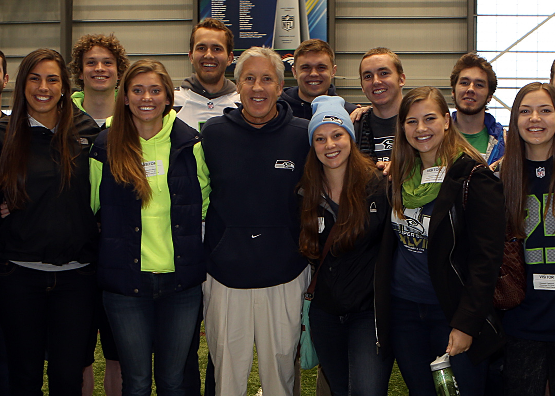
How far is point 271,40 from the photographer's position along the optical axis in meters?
19.6

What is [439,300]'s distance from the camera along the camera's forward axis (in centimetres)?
291

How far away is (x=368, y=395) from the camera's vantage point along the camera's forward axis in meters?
3.12

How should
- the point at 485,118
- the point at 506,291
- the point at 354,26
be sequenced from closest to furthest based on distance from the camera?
1. the point at 506,291
2. the point at 485,118
3. the point at 354,26

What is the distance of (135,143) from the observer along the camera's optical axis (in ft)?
10.9

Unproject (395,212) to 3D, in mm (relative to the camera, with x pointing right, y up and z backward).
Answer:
(493, -59, -3100)

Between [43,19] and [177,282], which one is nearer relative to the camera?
[177,282]

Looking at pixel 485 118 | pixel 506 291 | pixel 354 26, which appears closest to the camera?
pixel 506 291

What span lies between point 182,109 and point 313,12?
15.9m

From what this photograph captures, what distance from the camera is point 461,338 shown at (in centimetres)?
283

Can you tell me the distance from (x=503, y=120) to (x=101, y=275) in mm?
18695

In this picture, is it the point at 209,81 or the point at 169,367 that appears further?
the point at 209,81

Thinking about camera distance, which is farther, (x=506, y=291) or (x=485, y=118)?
(x=485, y=118)

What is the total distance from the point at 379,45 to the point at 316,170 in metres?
18.1

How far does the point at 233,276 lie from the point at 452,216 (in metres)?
1.01

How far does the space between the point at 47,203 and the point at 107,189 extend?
26 cm

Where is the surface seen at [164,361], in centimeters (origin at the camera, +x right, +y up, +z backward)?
(-50, -73, -339)

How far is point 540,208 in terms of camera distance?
2.95 meters

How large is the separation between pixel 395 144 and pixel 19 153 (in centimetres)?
157

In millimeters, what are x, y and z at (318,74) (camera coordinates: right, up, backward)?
(227, 665, -4094)

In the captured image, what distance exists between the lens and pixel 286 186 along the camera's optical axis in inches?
131

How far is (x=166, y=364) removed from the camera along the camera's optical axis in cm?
338

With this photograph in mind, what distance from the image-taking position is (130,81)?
130 inches
